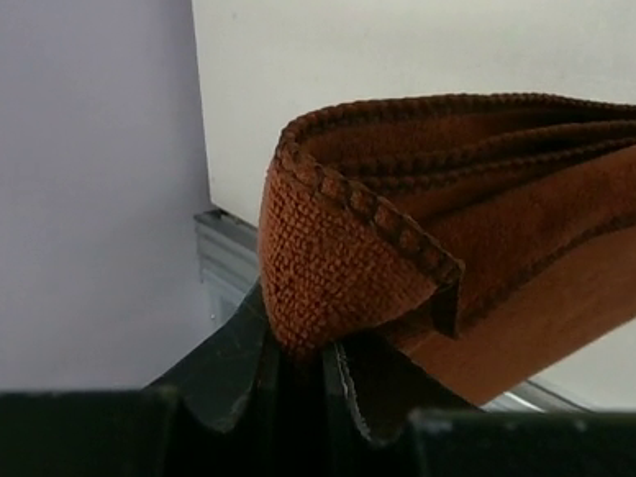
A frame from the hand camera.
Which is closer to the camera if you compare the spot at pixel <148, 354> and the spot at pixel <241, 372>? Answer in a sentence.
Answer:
The spot at pixel <241, 372> is in front.
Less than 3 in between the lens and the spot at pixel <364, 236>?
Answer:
no
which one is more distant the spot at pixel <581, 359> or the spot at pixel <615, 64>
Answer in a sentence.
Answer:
The spot at pixel <581, 359> is further away.
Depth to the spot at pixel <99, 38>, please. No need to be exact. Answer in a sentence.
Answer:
It's 26 in away.
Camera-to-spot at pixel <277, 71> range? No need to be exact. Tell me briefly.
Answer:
Approximately 24 in.
